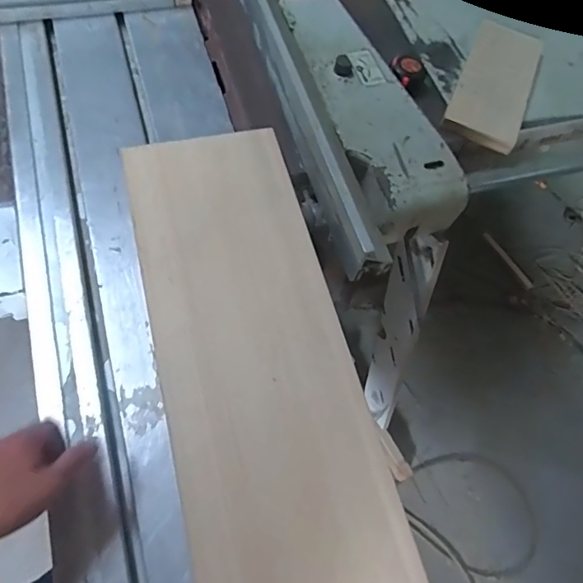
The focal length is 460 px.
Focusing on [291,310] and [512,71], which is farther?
[512,71]

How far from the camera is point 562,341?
1770 mm

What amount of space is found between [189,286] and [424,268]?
49.3 cm

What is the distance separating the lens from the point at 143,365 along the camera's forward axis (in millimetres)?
606

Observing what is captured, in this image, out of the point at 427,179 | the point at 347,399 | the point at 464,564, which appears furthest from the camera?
the point at 464,564

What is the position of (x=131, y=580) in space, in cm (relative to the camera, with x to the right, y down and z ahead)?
(-17.9, 32.2, 51.2)

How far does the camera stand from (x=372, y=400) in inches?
54.83

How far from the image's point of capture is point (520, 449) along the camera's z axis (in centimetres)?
169.1

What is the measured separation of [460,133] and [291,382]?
0.585 metres

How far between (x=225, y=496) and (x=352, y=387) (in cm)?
20.0

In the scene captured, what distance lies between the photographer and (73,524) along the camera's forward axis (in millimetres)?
520

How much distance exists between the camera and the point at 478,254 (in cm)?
200.5

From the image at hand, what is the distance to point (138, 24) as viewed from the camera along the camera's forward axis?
895 millimetres

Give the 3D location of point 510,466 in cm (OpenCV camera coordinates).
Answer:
(80.0, 64.0, 167.8)

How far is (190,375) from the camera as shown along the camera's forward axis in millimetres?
568

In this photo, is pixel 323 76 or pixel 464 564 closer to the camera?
pixel 323 76

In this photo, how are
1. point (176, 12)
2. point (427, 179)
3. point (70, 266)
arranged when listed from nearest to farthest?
point (70, 266) → point (427, 179) → point (176, 12)

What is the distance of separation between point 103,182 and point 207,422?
41.2cm

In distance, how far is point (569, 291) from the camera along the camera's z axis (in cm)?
191.3

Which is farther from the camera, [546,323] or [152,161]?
[546,323]

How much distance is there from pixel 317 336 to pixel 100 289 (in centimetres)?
31.4

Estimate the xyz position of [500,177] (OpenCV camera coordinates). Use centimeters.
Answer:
(40.4, -22.1, 88.8)

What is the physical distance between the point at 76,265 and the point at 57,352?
13.2 cm
